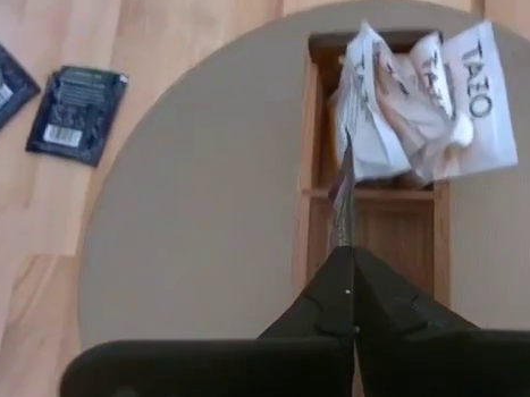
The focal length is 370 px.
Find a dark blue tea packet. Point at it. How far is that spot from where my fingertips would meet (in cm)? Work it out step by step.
Where the fingertips would meet: pixel (351, 264), depth ≈ 10.9 cm
Dark blue tea packet: pixel (85, 90), depth ≈ 28.4 cm
Forward = object depth - fingertip depth = 28.4 - 10.9 = 17.5 cm
Right of the fingertips ≈ -18.9 cm
Down from the fingertips ≈ -10.5 cm
Total distance = √(forward² + right² + down²) = √(17.5² + (-18.9)² + (-10.5)²) = 27.8 cm
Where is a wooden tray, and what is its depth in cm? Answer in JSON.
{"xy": [418, 250], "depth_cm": 21.9}
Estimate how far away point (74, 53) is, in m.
0.299
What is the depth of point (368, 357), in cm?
8.1
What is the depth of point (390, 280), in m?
0.081
